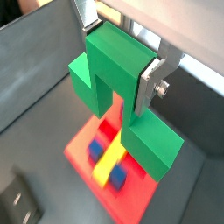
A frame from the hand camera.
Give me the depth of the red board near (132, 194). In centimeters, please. 32.8 cm.
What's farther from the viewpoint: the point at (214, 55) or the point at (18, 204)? The point at (18, 204).
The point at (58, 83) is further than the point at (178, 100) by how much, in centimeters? 15.4 cm.
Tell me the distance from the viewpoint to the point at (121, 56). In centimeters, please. 11.8 cm.
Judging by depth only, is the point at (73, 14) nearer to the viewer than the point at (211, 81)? No.
